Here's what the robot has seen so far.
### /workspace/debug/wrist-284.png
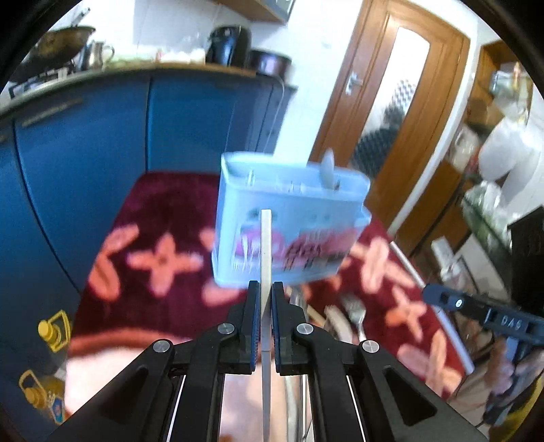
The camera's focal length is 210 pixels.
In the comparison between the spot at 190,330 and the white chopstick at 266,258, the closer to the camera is the white chopstick at 266,258.
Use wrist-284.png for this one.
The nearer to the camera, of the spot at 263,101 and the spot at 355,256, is the spot at 355,256.
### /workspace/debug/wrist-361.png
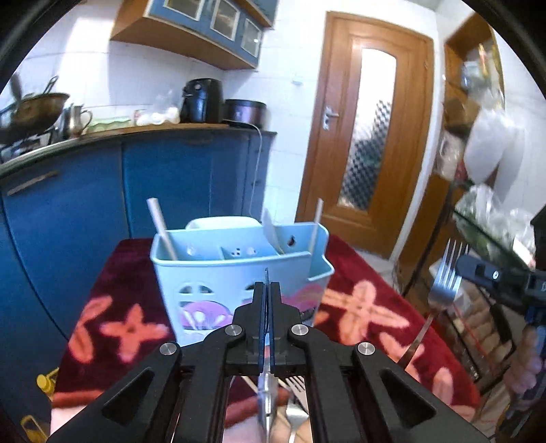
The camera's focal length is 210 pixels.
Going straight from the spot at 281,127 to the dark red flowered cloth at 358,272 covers 1374 millimeters.
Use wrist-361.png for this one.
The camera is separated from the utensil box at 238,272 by 179 millimeters.
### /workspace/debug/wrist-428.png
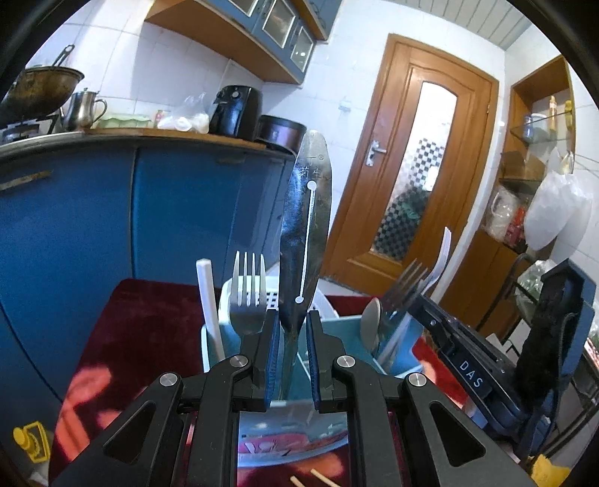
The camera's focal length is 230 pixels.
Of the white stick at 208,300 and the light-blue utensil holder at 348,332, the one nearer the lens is the white stick.
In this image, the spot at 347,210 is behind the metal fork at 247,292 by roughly 1356 millimeters.
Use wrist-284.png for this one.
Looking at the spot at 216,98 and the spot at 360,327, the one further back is the spot at 216,98.
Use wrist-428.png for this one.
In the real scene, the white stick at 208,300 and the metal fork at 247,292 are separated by 30 millimeters, point to point.
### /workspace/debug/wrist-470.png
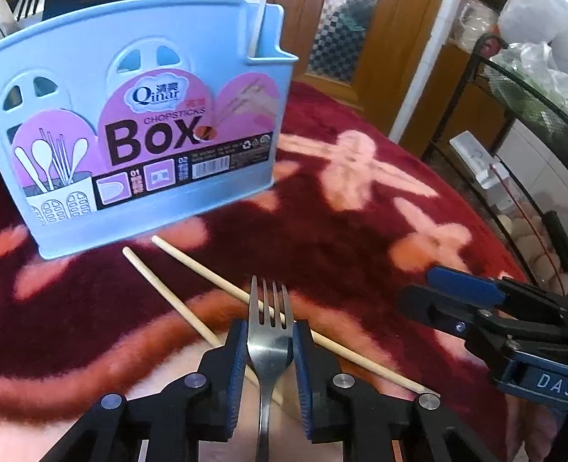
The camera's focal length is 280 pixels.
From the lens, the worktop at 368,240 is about 191 millimeters away.
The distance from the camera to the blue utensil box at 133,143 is 125 millimeters.
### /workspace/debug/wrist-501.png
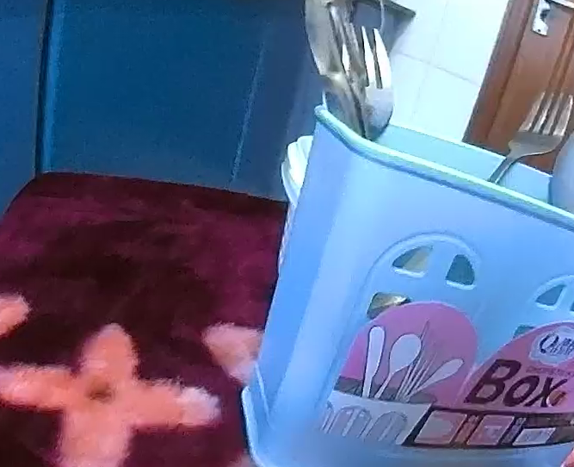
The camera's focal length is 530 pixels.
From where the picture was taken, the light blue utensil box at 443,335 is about 179 millimeters away.
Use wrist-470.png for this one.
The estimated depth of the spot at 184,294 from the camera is 136 millimeters.
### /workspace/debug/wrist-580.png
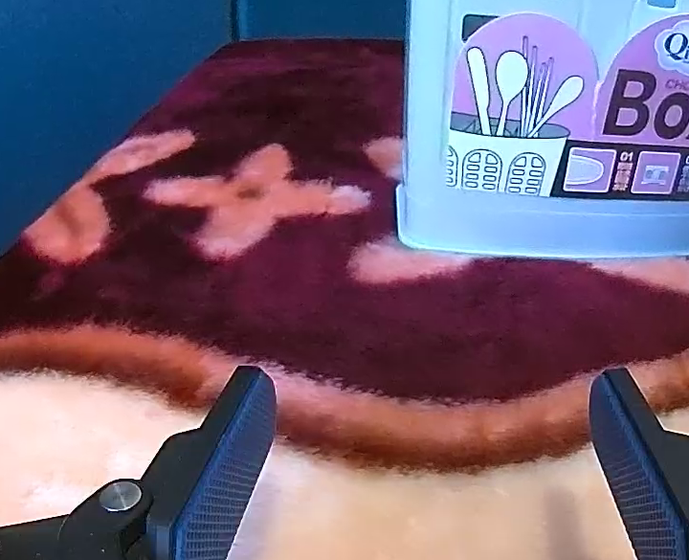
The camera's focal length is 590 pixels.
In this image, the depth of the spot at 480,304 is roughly 197 millimeters.
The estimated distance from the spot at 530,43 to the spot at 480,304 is 90 millimeters.
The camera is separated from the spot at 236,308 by 198 millimeters.
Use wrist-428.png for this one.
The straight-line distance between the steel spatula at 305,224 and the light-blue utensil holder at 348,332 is 113 millimeters.
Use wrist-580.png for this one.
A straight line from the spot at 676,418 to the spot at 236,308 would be 144 millimeters long.
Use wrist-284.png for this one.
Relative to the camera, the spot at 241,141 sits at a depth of 1062 millimeters.
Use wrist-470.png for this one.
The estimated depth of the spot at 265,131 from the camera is 180 millimeters.
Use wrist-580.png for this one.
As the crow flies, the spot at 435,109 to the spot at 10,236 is 512 millimeters.
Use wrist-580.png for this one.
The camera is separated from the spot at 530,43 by 177 millimeters.
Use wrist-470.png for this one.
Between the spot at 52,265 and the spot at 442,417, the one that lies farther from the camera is the spot at 52,265.
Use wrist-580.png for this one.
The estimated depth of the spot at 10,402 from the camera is 160 millimeters.
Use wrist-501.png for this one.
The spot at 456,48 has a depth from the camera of 1489 millimeters.
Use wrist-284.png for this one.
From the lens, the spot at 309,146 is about 1537 millimeters away.
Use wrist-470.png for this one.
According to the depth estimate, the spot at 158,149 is 138 millimeters from the camera.
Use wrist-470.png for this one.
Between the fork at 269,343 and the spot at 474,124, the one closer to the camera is the fork at 269,343.
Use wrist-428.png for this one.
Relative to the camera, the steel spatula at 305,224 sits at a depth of 103 millimeters.
